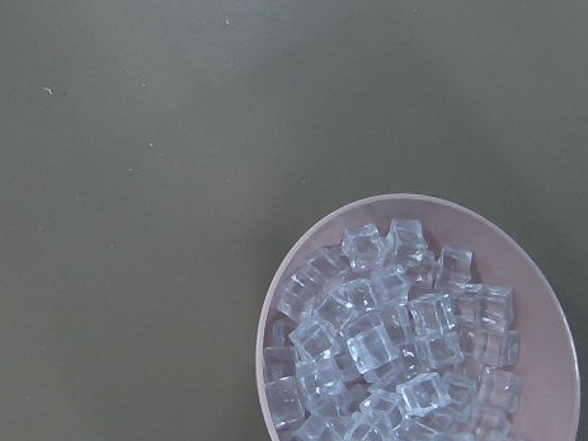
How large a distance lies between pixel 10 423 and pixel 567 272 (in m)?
0.434

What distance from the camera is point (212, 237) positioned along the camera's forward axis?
0.429 metres

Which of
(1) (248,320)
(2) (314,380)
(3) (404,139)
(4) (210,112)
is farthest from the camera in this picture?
(3) (404,139)

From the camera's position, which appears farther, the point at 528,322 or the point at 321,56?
the point at 321,56

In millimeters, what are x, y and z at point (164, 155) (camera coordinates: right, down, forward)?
(-97, -49, 436)

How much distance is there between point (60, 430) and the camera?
0.367 meters

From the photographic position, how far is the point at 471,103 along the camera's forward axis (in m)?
0.528

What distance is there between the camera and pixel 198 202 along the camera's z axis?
433mm

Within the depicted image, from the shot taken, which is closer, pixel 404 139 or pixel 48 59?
pixel 48 59

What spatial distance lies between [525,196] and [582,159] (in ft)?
0.247

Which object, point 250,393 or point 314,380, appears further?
point 250,393

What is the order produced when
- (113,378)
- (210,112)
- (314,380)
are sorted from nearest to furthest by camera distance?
(314,380) < (113,378) < (210,112)

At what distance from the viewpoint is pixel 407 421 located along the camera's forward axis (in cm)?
37.4

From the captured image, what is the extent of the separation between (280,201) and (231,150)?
0.178 feet

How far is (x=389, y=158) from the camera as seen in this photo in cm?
48.9

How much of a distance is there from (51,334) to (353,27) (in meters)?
0.350

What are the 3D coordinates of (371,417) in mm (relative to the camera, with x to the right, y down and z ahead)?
(47, 120, 369)

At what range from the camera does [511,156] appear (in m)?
0.523

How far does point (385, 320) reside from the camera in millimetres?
394

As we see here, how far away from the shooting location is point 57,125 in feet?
1.375

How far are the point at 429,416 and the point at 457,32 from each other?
34.4 cm

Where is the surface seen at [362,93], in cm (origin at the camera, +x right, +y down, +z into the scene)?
(5.7, -10.7, 50.0)

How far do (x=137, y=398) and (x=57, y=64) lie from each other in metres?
0.251
